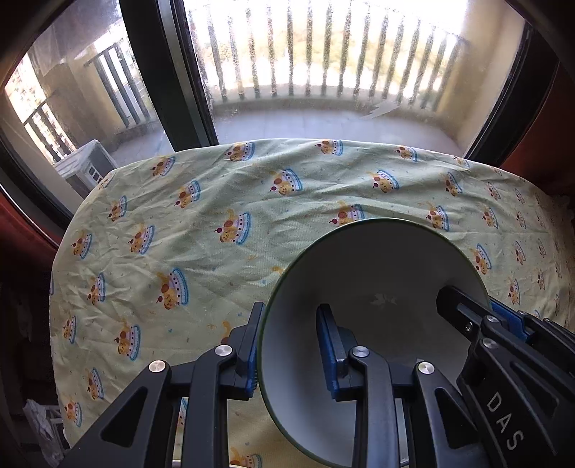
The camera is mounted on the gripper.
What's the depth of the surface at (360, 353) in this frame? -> 7.3cm.
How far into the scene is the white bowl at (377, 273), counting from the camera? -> 11.5cm.
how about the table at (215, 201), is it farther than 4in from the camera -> Yes.
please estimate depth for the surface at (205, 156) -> 26.7cm.
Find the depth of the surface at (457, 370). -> 7.9cm.
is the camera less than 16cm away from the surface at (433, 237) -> Yes.
